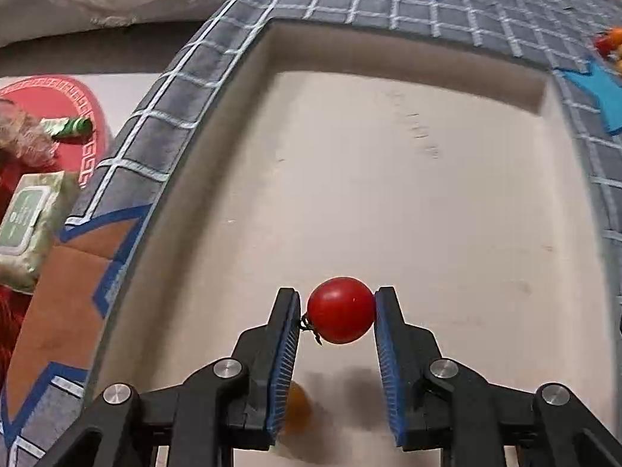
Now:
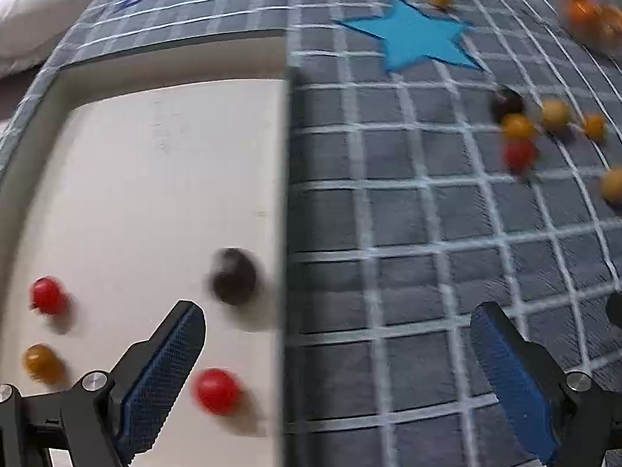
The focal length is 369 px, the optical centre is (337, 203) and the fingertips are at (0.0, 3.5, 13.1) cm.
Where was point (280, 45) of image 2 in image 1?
[540, 81]
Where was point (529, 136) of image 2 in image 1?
out of view
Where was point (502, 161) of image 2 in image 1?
out of view
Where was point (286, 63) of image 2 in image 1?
[542, 99]
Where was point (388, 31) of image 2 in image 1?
[597, 90]
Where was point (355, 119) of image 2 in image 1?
[601, 173]
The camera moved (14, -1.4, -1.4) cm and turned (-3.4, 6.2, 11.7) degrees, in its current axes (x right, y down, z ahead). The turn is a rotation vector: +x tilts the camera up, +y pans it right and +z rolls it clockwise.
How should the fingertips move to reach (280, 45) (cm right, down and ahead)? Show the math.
Match in image 1: (540, 81)
Lens distortion: too large to triangulate
Depth ≈ 25.1 cm
Right of the camera ≈ -4.1 cm
Down from the camera ≈ -11.6 cm
From the fingertips = (right, down, depth) − fingertips = (-4.1, -11.6, 25.1) − (0.0, 3.5, 13.1) = (-4.1, -15.1, 12.0) cm
Between the fingers? no
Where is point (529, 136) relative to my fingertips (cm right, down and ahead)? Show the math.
Match in image 1: out of view, so can't triangulate
Depth ≈ 22.1 cm
Right of the camera ≈ 12.9 cm
Down from the camera ≈ -4.5 cm
From the fingertips = (right, down, depth) − fingertips = (12.9, -4.5, 22.1) − (0.0, 3.5, 13.1) = (12.9, -8.0, 9.0) cm
Between the fingers? no
